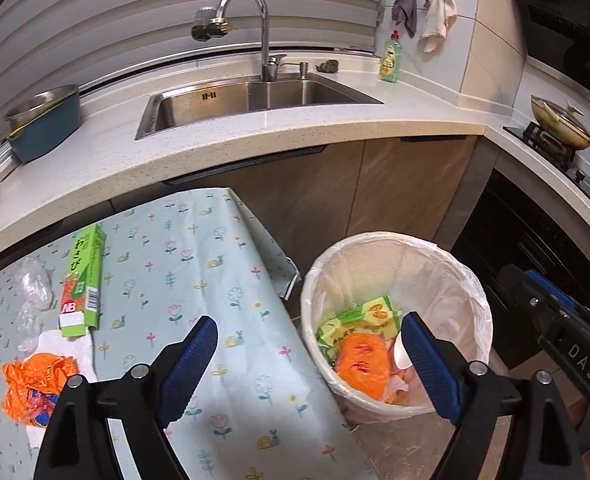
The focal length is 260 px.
Operator: Can you tell if pixel x=206, y=126 is more than 85 cm away from the camera? Reply YES or NO.
Robot: NO.
Operator: Using depth, how far is pixel x=449, y=322 from pixel x=476, y=197? (Unit: cm) Reply in plain English.
Robot: Between pixel x=449, y=322 and pixel x=476, y=197, the distance is 66.8 cm.
Operator: the table at x=205, y=291 vs pixel x=273, y=346, which is further away
Reply in plain English. If it isn't there, say 'null'.
Robot: Between the table at x=205, y=291 and pixel x=273, y=346, the more distant from the lens is the table at x=205, y=291.
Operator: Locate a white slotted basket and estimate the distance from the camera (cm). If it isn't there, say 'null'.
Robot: null
